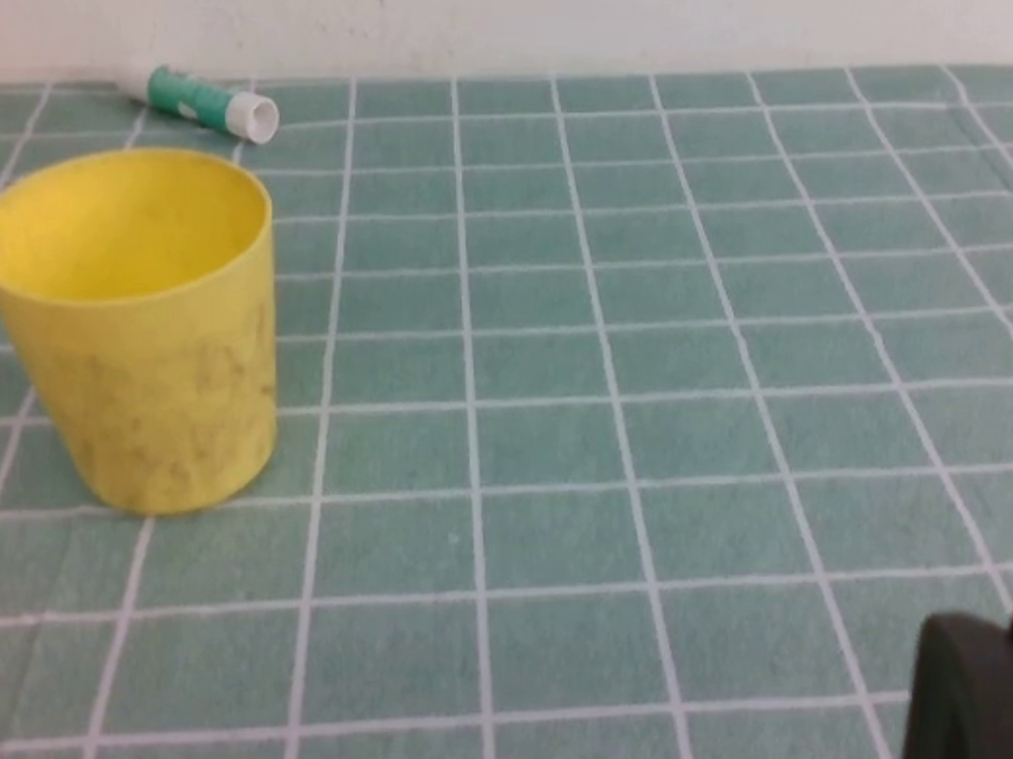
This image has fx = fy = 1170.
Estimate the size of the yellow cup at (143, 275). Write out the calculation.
Actual span ≈ 10.8 cm
Endpoints: (83, 155), (247, 483)
Span in pixels = √((247 - 83)² + (483 - 155)²) = 367 px
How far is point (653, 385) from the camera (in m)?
0.41
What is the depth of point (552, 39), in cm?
60.4
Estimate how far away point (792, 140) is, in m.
0.56
